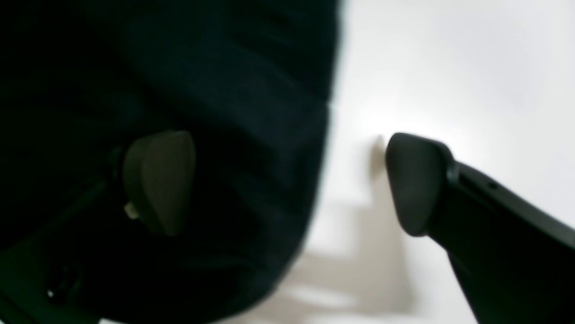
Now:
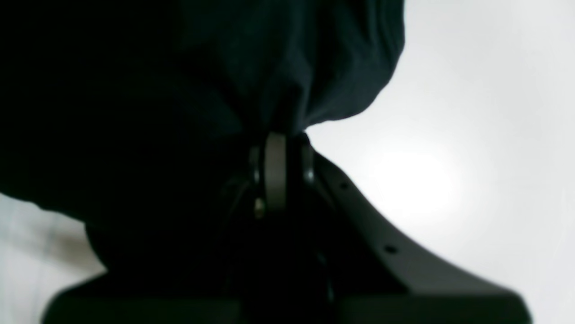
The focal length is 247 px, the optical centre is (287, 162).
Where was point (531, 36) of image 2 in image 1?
out of view
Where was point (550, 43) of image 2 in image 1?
out of view
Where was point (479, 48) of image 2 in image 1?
out of view
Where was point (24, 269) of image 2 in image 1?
out of view
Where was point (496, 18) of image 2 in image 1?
out of view
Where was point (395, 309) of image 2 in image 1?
on the gripper
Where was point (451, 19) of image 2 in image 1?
out of view
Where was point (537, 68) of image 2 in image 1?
out of view
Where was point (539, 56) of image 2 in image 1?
out of view
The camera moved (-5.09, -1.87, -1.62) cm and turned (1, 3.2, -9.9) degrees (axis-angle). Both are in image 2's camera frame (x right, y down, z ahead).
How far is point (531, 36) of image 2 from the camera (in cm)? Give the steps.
Match in image 1: out of view, so can't triangulate
Depth by eye ≈ 18.9 cm
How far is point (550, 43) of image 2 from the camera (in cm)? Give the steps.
Match in image 1: out of view, so can't triangulate
Depth by eye ≈ 18.9 cm
